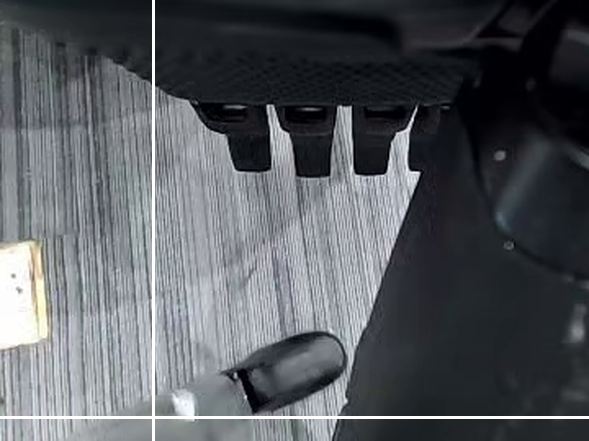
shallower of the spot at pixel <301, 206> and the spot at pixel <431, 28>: the spot at pixel <431, 28>
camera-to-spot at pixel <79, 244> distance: 632 mm
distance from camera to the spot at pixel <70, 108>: 670 mm
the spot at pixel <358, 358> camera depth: 71 mm
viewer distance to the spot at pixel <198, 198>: 636 mm
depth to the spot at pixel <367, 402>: 66 mm
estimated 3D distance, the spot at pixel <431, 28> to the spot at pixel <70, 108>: 693 mm
